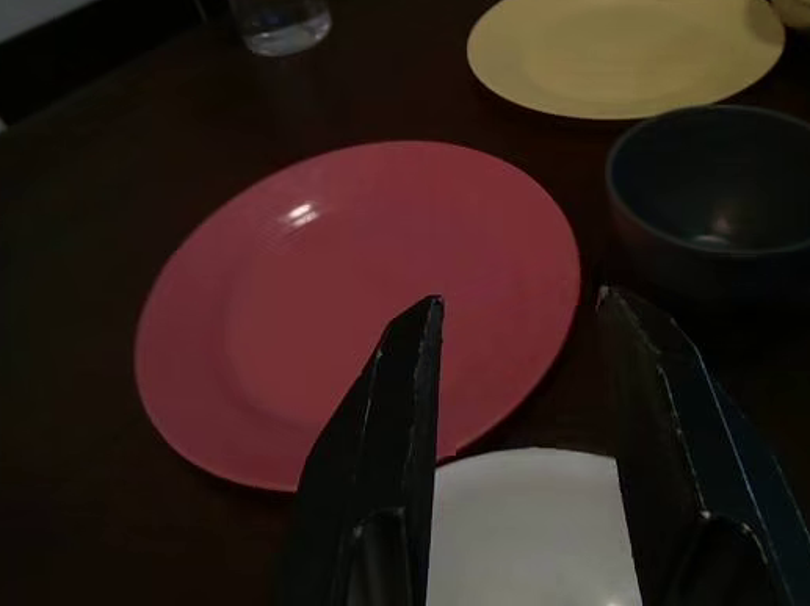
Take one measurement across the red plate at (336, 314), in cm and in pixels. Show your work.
Real size ≈ 19.4 cm
Opposite edges: (137, 358), (578, 263)
Apparent size = √((578 - 137)² + (358 - 263)²) = 451 px
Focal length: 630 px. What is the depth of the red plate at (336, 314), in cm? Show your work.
Depth = focal length × real size / apparent size = 630 × 19.4 / 451 = 27.1 cm
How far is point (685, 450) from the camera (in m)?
0.070
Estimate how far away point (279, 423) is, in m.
0.248
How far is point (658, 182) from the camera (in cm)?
28.5
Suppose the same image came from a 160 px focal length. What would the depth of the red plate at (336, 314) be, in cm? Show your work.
Depth = focal length × real size / apparent size = 160 × 19.4 / 451 = 6.9 cm
